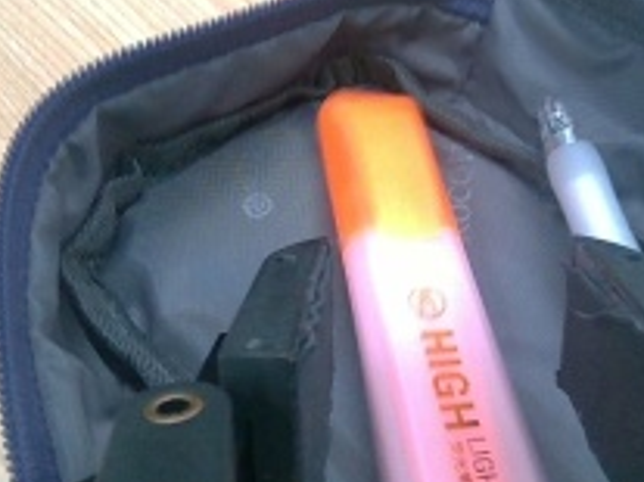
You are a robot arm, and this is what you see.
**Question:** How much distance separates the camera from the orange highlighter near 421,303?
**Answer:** 4.2 inches

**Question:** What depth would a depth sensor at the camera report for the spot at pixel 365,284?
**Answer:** 5.0 inches

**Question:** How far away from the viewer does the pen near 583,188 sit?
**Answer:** 5.2 inches

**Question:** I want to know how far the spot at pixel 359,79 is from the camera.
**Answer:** 6.9 inches

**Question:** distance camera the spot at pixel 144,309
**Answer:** 5.4 inches

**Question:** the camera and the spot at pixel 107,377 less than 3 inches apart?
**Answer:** no

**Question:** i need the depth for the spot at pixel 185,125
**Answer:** 6.1 inches

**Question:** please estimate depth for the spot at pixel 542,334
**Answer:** 5.2 inches

